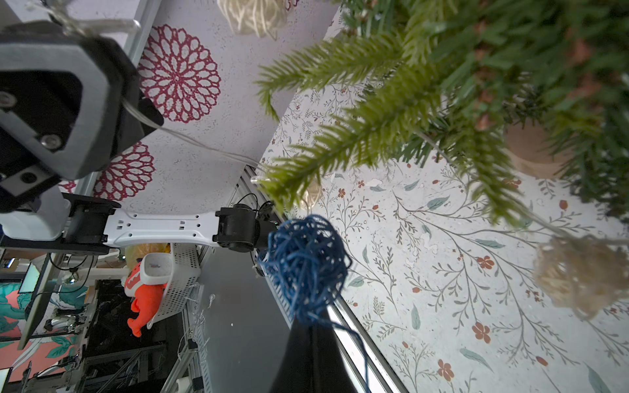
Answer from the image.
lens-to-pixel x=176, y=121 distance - 61 centimeters
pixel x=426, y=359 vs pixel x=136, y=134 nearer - Pixel x=136, y=134
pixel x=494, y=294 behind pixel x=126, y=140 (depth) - 15 centimeters
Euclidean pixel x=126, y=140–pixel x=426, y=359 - 37 centimeters
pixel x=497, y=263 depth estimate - 26 centimeters
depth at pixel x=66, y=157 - 10 centimeters
